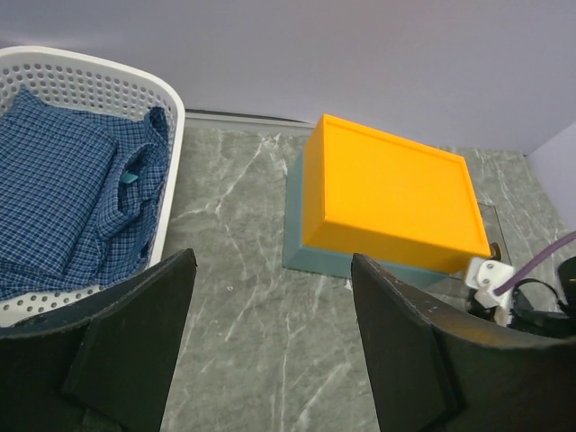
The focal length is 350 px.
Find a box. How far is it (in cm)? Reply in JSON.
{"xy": [387, 193], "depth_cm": 43.3}
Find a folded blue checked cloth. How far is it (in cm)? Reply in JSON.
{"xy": [64, 197], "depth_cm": 39.6}
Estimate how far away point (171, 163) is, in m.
0.42
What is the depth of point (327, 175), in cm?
41.4
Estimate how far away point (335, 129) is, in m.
0.46
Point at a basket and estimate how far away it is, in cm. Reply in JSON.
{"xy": [173, 103], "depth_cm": 47.2}
